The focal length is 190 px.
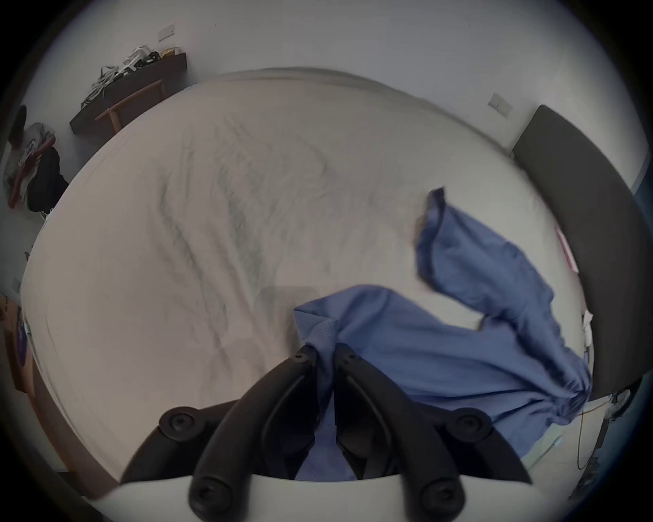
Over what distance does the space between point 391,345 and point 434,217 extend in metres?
0.17

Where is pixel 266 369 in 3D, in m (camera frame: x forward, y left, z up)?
(0.125, 0.045, -0.080)

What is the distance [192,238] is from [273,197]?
0.10m

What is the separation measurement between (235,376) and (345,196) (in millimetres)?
213

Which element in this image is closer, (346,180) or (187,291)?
(187,291)

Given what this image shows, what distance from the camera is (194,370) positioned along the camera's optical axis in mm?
112

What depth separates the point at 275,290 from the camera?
0.510 feet

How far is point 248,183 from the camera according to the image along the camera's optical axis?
0.684 feet

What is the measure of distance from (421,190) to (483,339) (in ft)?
0.73

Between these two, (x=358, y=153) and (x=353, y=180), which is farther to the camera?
(x=358, y=153)

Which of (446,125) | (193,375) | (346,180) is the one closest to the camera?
(193,375)

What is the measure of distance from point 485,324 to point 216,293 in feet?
0.94

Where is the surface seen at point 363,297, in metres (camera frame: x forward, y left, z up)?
(0.163, -0.031, -0.031)

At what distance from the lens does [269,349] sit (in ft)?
0.44

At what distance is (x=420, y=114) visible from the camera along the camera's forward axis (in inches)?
20.48

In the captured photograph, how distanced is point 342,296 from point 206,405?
145 mm

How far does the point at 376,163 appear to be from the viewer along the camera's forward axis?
0.27m

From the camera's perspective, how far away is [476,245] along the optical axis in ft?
0.71

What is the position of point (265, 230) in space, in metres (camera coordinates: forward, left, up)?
(0.180, 0.060, 0.030)

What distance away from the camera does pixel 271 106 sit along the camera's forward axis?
34.9cm

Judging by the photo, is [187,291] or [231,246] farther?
[231,246]

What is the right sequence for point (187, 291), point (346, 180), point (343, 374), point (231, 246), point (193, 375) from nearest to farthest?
point (343, 374) → point (193, 375) → point (187, 291) → point (231, 246) → point (346, 180)

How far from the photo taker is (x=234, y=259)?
0.16 metres
